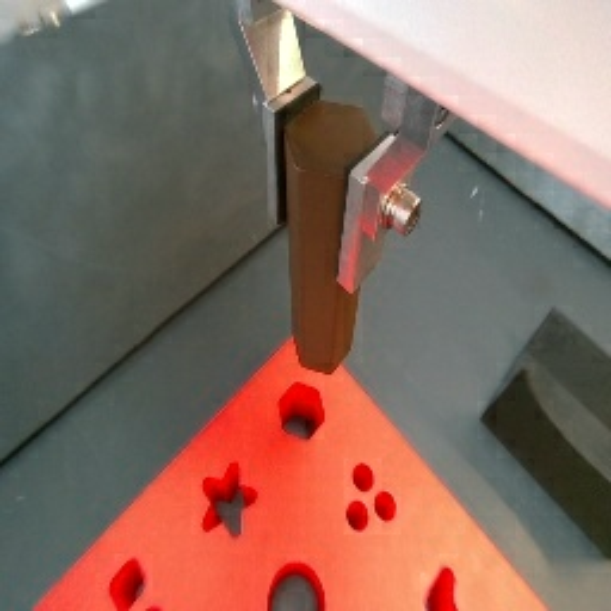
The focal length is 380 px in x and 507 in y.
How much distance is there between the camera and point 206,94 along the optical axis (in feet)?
1.18

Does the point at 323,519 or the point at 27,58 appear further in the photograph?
the point at 27,58

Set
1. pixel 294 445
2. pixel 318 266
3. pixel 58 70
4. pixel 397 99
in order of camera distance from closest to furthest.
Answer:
pixel 397 99, pixel 318 266, pixel 294 445, pixel 58 70

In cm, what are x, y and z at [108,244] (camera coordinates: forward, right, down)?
(32.6, -16.6, -4.2)

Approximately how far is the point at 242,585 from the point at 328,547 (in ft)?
0.19

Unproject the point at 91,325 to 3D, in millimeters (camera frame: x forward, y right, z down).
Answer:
(325, -181, 12)

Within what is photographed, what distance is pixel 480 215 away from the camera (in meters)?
0.45

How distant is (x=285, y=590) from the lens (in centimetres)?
26.7

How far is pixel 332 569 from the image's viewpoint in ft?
0.78

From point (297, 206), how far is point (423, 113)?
5.0 centimetres

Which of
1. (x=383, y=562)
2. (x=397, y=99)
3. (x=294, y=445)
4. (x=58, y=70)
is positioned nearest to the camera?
(x=397, y=99)

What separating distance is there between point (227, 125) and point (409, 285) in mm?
226

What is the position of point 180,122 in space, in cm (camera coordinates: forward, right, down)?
(35.0, -11.1, -13.1)

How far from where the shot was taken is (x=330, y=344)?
0.18 m

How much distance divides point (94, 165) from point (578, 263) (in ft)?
1.67

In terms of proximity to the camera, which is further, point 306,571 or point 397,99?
point 306,571

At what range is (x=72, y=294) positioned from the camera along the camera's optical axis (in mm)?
314

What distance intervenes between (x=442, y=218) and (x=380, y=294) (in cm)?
12.2

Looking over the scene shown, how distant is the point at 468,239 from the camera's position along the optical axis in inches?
16.96

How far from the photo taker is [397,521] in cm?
25.0

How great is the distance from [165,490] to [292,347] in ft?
0.40

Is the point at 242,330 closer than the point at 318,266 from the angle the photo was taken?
No

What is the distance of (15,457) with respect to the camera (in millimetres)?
308
